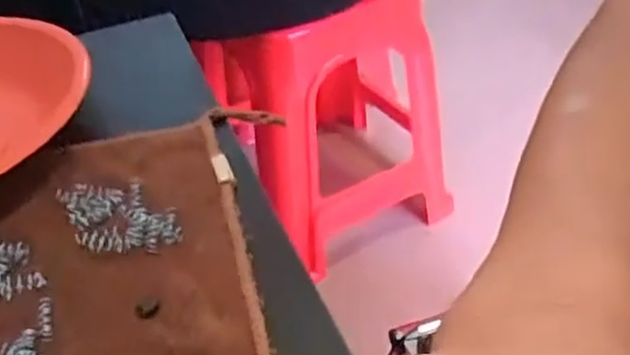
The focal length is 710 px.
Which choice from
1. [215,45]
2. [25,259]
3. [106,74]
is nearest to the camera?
[25,259]

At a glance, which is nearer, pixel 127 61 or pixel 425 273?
pixel 127 61

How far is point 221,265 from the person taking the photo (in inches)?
11.54

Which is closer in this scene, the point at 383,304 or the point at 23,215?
the point at 23,215

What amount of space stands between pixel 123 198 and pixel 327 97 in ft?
3.997

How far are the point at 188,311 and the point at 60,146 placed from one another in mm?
132

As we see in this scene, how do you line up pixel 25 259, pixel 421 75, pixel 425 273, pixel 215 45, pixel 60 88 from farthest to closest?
1. pixel 425 273
2. pixel 421 75
3. pixel 215 45
4. pixel 60 88
5. pixel 25 259

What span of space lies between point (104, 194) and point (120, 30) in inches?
6.81

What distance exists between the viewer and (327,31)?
105.7 cm

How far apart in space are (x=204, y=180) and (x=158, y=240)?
0.043 meters

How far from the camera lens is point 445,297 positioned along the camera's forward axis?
1437mm

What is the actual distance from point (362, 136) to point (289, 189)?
0.451 metres

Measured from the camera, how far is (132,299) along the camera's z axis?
0.284 meters

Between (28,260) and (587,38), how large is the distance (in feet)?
0.892

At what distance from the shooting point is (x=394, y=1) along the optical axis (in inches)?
43.63

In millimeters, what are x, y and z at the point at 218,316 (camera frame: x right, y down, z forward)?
(-38, 54, 274)

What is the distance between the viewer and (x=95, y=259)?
0.300m

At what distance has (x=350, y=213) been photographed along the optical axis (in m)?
1.293

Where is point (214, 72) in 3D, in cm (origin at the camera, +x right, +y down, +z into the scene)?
(-15.5, -16.1, 108.1)

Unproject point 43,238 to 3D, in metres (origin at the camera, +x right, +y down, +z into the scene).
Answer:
(-0.122, 0.027, 0.309)

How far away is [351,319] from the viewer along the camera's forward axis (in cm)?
146.4

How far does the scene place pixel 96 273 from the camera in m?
0.294
